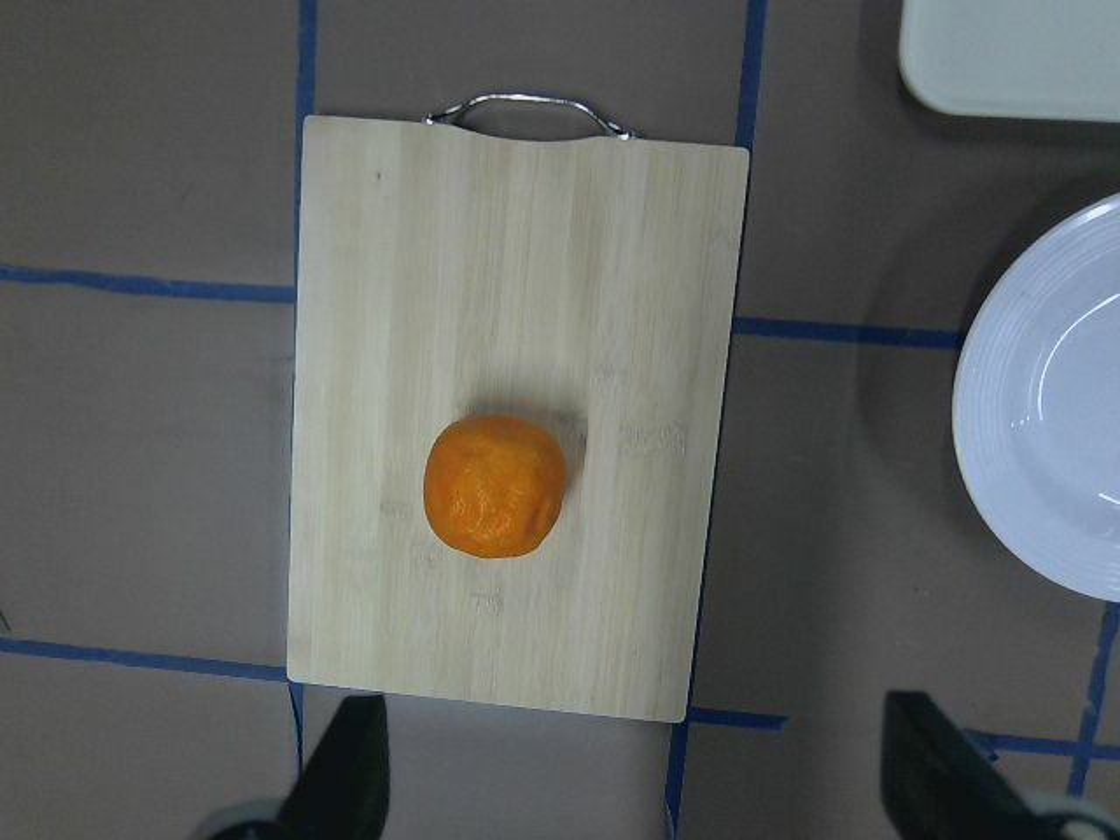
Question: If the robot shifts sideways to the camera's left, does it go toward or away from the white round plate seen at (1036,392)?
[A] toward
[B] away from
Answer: B

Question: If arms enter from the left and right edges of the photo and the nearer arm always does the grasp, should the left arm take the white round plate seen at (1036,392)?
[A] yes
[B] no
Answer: B

